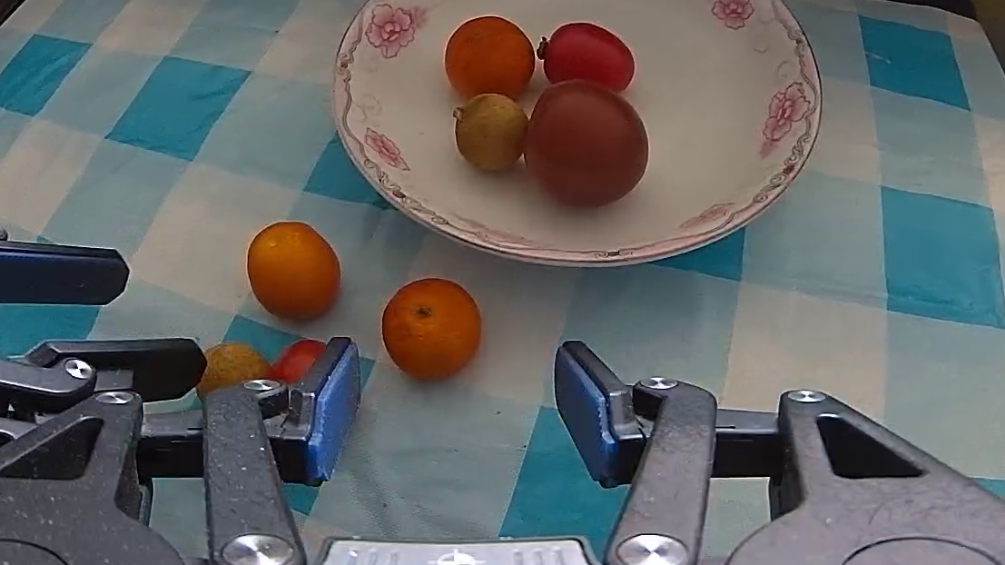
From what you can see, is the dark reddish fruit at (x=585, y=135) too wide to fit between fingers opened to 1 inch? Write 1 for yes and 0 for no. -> 1
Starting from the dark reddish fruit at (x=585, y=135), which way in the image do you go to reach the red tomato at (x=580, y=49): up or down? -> up
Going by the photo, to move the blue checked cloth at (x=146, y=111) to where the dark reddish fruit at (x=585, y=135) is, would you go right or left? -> right
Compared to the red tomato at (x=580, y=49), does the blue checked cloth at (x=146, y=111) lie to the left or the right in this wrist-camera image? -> left
